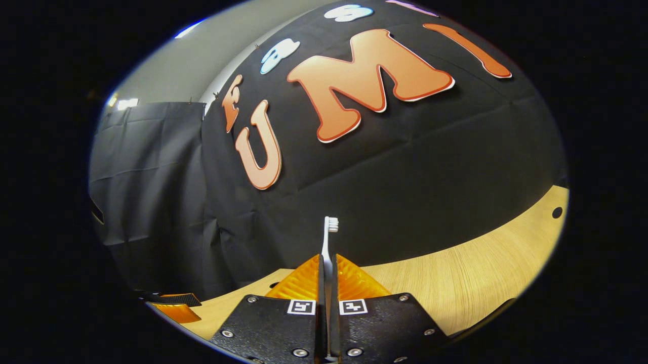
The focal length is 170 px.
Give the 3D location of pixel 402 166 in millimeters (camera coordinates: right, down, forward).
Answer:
(148, -44, 287)

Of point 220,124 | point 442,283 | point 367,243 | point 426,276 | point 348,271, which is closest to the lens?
point 348,271

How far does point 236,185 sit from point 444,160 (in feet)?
2.408

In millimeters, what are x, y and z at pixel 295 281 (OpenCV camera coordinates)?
(-21, 74, 92)

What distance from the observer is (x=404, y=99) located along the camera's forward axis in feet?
0.809

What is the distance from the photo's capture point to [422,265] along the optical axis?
264 mm

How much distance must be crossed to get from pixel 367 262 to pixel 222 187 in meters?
0.726

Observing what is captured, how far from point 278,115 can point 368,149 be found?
1.001ft

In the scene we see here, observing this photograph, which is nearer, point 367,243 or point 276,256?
point 367,243

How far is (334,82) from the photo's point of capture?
1.027 ft

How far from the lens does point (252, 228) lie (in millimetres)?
613

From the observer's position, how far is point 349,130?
1.076 ft

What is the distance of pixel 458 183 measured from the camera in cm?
23.1

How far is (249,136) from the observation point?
0.545m

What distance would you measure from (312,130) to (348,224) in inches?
10.86

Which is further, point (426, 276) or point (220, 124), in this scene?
point (220, 124)

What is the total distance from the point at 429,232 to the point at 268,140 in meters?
0.526

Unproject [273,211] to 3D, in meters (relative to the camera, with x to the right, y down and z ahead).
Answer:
(-0.178, 0.096, 0.530)

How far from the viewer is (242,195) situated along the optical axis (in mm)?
628

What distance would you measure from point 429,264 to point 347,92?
46.2cm

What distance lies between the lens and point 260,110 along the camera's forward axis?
0.479m

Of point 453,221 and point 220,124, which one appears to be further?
point 220,124

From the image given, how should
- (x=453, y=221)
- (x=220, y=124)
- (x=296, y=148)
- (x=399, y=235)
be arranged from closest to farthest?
(x=453, y=221) → (x=399, y=235) → (x=296, y=148) → (x=220, y=124)
